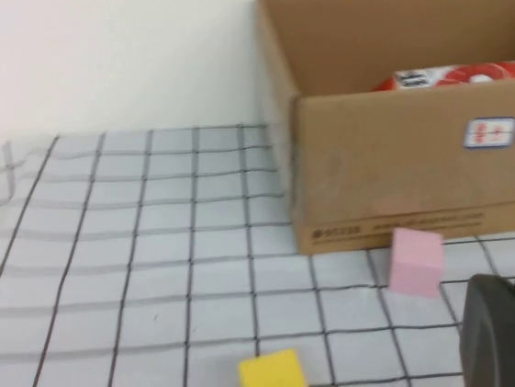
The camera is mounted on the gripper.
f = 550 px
Prompt: The pink cube: how wide (inches)?
Response: Approx. 1.5 inches.

Prompt: I'd like the distance from the camera to the pink cube. Give it in inches.
Response: Approx. 16.0 inches.

